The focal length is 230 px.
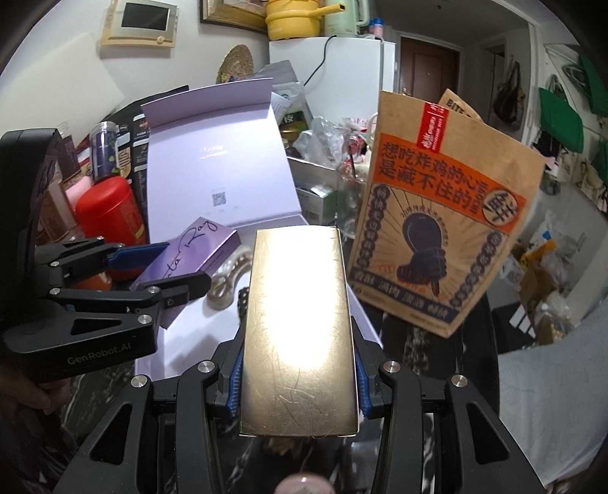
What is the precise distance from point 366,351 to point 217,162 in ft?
1.080

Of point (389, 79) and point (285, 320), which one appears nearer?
point (285, 320)

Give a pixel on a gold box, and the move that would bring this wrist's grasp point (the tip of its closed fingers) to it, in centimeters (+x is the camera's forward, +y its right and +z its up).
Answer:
(300, 331), offset (-3.6, -0.1, 0.7)

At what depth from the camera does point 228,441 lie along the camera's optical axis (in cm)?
16.5

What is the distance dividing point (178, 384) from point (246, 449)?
164mm

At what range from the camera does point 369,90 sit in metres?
0.700

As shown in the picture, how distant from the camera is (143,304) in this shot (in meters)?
0.100

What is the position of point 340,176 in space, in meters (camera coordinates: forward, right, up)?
(0.349, 0.064, 0.130)

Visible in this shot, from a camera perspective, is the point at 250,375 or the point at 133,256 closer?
the point at 250,375

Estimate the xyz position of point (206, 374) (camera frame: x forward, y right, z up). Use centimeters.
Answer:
(7.1, -3.3, -4.1)

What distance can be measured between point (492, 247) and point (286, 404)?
20.4 centimetres

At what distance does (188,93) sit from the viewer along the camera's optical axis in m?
0.273

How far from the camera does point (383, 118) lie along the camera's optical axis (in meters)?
0.152

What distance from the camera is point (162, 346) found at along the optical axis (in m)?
0.230

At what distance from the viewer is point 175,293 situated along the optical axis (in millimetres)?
123

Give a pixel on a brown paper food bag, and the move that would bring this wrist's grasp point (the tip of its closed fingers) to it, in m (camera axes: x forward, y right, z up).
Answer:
(440,213), offset (0.044, 0.121, 0.076)

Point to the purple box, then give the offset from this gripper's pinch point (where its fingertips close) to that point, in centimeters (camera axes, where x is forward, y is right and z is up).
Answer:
(190, 251), offset (3.2, -8.3, 4.3)

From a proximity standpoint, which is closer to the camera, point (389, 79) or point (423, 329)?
point (423, 329)

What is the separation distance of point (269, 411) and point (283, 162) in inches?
13.09

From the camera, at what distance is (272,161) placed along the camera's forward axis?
33.2cm
